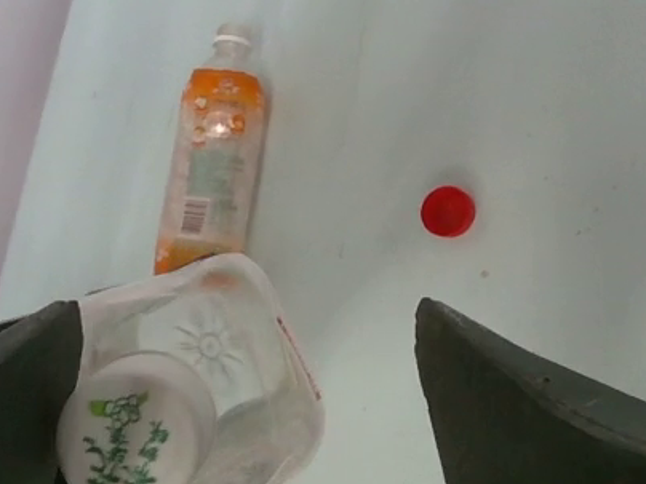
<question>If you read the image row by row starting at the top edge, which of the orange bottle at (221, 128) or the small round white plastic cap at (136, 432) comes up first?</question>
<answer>the orange bottle</answer>
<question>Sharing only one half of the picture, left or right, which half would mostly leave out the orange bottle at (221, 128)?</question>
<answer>right</answer>
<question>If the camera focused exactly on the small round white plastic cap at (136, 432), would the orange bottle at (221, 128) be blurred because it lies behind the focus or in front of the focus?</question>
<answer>behind the focus</answer>
